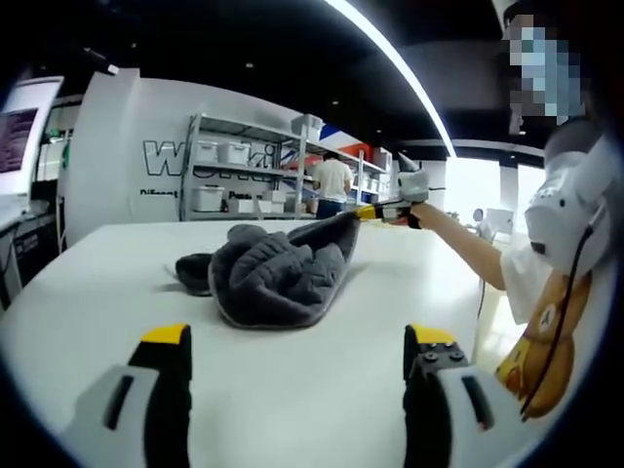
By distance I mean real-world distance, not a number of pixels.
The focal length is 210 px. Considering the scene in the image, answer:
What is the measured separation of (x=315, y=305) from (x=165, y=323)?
0.187m

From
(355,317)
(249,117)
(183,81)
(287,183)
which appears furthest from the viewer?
(287,183)

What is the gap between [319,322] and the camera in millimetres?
236

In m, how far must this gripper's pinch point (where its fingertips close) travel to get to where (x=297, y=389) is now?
0.077

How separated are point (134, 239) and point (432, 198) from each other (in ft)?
21.205

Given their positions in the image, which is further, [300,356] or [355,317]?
[355,317]

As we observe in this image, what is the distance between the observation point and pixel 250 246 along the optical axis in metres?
0.257

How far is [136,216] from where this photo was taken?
1924 millimetres

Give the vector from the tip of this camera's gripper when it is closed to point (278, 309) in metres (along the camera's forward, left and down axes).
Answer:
(0.088, 0.028, 0.034)

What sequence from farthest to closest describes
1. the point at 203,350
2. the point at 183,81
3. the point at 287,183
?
the point at 287,183 > the point at 183,81 > the point at 203,350

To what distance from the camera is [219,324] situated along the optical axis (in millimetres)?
206

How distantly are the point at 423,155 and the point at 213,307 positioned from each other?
6.614 metres

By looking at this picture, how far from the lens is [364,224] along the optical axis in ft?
4.624

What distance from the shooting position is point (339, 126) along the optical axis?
420.4cm

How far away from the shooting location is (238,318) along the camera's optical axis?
0.206 metres

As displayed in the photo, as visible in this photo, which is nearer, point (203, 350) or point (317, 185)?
point (203, 350)

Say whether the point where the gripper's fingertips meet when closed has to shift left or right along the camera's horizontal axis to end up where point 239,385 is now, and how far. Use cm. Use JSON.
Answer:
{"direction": "left", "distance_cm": 5.1}

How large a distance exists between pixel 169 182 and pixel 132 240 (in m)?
2.216

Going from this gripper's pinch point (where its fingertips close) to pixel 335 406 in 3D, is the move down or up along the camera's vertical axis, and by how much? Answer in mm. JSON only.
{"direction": "down", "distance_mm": 81}

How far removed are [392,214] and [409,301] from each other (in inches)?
9.28

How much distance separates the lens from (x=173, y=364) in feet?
0.190

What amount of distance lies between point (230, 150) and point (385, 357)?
235.2 cm

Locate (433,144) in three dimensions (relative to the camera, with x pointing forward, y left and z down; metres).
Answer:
(4.637, -3.650, -2.502)

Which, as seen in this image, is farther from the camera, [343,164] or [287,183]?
[287,183]

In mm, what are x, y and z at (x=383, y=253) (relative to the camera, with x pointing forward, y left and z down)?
(618, -247, 66)

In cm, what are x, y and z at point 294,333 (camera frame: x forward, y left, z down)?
(20.9, 1.2, 11.4)

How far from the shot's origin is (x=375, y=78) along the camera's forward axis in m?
2.458
